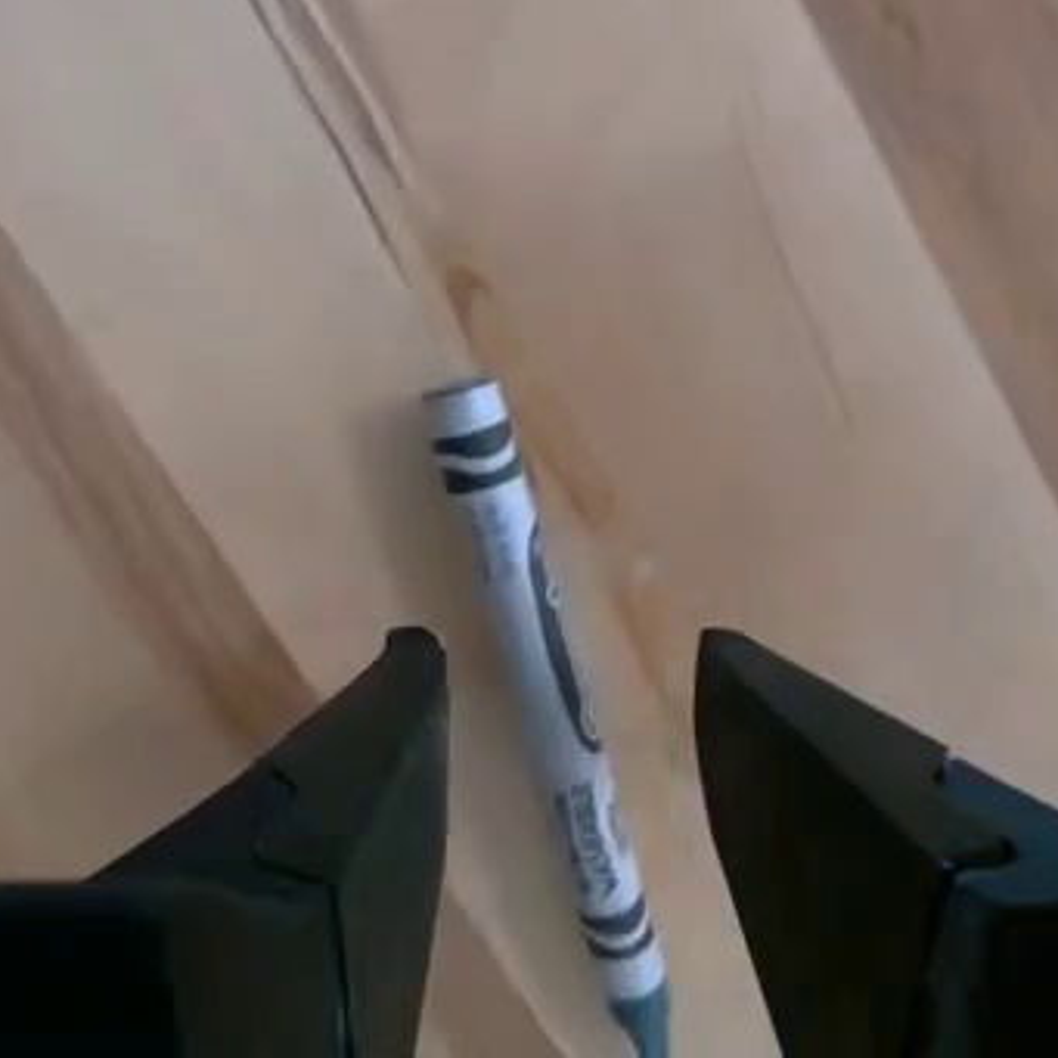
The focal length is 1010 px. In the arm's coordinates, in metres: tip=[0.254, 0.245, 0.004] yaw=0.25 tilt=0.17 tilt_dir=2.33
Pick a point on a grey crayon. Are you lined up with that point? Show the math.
Grey crayon: at (544, 640)
Where the gripper would land: (587, 637)
Offset right in the image ~ -0.005 m
Offset up in the image ~ 0.000 m
Image right, in the arm's axes = (cos(yaw), sin(yaw)) = (cos(0.25), sin(0.25)) = (0.969, 0.247)
Image up, in the arm's axes = (-sin(yaw), cos(yaw)) = (-0.247, 0.969)
Move = offset right * image right + offset up * image up = -0.005 * (0.969, 0.247) + 0.000 * (-0.247, 0.969) = (-0.005, -0.001) m
Target = tip + move = (0.254, 0.245) + (-0.005, -0.001) = (0.249, 0.244) m
Length of the move = sqrt((-0.005)**2 + (-0.001)**2) = 0.005 m
Lined up (within 0.02 m)? 0.005 < 0.02, so yes
